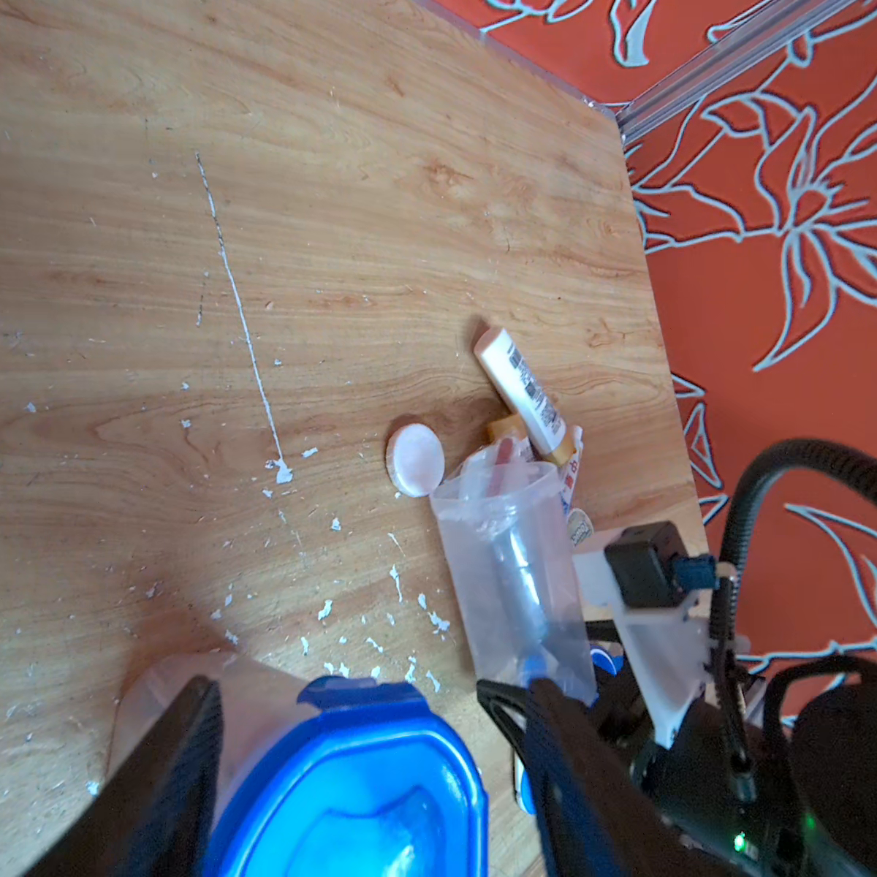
(1) In the wrist camera's image, what's the vertical gap between the blue lid @ (362, 799) and the gripper's pointing direction?
Solution: 3.9 cm down
(2) how far is the hand from the white tube @ (498, 354) at the finger tips
Solution: around 31.2 cm
(3) How far apart sideways are the gripper tips and the blue lid @ (362, 799), and in what direction?
Solution: 0.5 cm left
